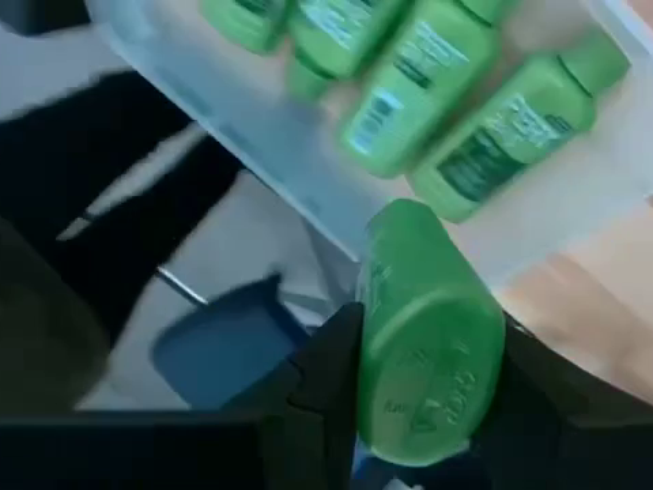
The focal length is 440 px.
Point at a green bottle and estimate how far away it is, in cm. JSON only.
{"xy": [425, 327], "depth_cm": 7.7}
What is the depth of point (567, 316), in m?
0.256
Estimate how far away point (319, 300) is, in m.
1.364
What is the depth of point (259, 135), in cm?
19.4
